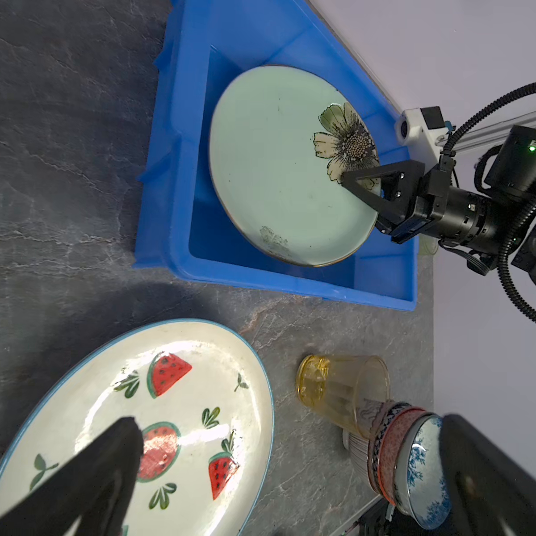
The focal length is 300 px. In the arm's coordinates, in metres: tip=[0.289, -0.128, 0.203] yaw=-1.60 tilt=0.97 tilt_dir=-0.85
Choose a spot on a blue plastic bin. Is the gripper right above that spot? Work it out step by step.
Blue plastic bin: at (223, 36)
Spot straight below the gripper: (103, 367)
Gap right in the image ≈ 0.084 m
Gap up in the image ≈ 0.285 m
Image right, in the arm's axes = (cos(yaw), sin(yaw)) = (cos(-1.60), sin(-1.60)) = (-0.029, -1.000)
Image up, in the arm's axes = (-sin(yaw), cos(yaw)) = (1.000, -0.029)
Move = gap right × image right + gap up × image up = 0.084 × (-0.029, -1.000) + 0.285 × (1.000, -0.029) = (0.283, -0.092) m
New position = tip + move = (0.289, -0.128) + (0.283, -0.092) = (0.572, -0.220) m
Distance to move = √(0.283² + (-0.092)²) = 0.298 m
Lined up (within 0.02 m)? 0.298 ≥ 0.02, so no
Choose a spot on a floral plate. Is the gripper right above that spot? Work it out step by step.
Floral plate: at (288, 132)
Spot straight below the gripper: (103, 367)
Gap right in the image ≈ 0.152 m
Gap up in the image ≈ 0.208 m
Image right, in the arm's axes = (cos(yaw), sin(yaw)) = (cos(-1.60), sin(-1.60)) = (-0.029, -1.000)
Image up, in the arm's axes = (-sin(yaw), cos(yaw)) = (1.000, -0.029)
Move = gap right × image right + gap up × image up = 0.152 × (-0.029, -1.000) + 0.208 × (1.000, -0.029) = (0.204, -0.158) m
New position = tip + move = (0.289, -0.128) + (0.204, -0.158) = (0.493, -0.286) m
Distance to move = √(0.204² + (-0.158)²) = 0.258 m
Lined up (within 0.02 m)? 0.258 ≥ 0.02, so no
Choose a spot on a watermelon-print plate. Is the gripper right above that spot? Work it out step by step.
Watermelon-print plate: at (178, 374)
Spot straight below the gripper: (103, 367)
Gap right in the image ≈ 0.057 m
Gap up in the image ≈ -0.014 m
Image right, in the arm's axes = (cos(yaw), sin(yaw)) = (cos(-1.60), sin(-1.60)) = (-0.029, -1.000)
Image up, in the arm's axes = (-sin(yaw), cos(yaw)) = (1.000, -0.029)
Move = gap right × image right + gap up × image up = 0.057 × (-0.029, -1.000) + (-0.014) × (1.000, -0.029) = (-0.016, -0.057) m
New position = tip + move = (0.289, -0.128) + (-0.016, -0.057) = (0.273, -0.185) m
Distance to move = √((-0.016)² + (-0.057)²) = 0.059 m
Lined up (within 0.02 m)? 0.059 ≥ 0.02, so no
